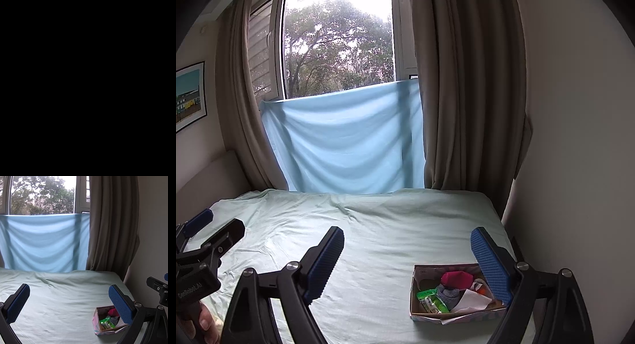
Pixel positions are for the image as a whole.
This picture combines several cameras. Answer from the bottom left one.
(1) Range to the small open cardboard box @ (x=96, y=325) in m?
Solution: 0.439 m
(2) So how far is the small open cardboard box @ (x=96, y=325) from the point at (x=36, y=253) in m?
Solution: 0.978 m
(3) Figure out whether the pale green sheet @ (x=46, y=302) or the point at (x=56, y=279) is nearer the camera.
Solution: the pale green sheet @ (x=46, y=302)
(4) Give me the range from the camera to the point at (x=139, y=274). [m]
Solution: 0.837 m
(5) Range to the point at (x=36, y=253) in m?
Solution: 1.008 m
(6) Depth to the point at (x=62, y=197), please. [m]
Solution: 0.899 m
